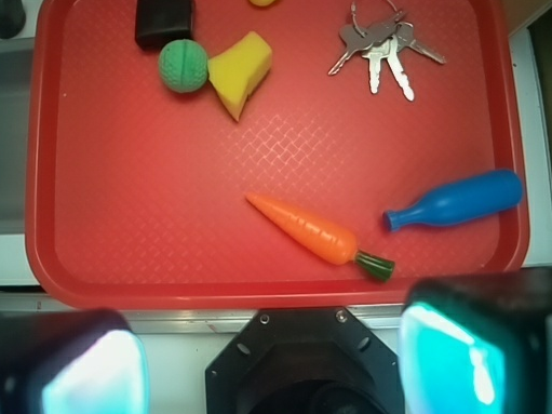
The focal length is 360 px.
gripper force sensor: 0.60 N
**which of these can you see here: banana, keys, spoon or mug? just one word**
keys

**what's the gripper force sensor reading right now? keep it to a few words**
it reads 0.60 N

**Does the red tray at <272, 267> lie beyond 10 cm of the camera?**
Yes.

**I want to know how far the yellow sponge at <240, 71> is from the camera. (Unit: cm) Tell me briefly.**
Roughly 30.4 cm.

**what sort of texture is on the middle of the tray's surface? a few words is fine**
a raised criss-cross diamond pattern

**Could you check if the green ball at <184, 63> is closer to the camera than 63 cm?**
Yes.

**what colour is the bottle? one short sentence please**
the bottle is blue.

